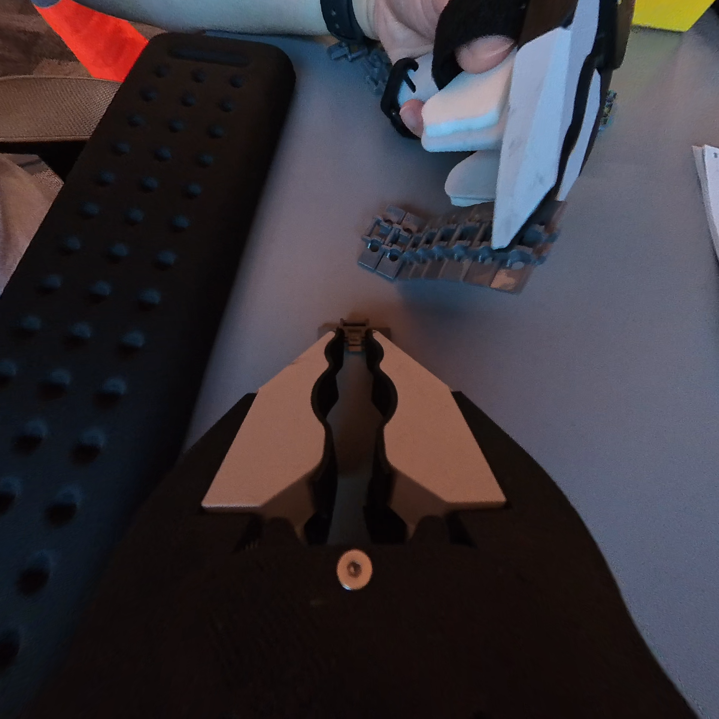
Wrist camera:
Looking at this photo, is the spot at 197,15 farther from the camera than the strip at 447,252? yes
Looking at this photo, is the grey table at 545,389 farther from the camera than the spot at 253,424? yes
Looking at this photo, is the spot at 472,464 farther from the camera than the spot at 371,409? no
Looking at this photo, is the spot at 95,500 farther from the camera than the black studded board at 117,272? no
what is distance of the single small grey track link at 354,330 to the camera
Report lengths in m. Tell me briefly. About 0.157 metres from the camera.
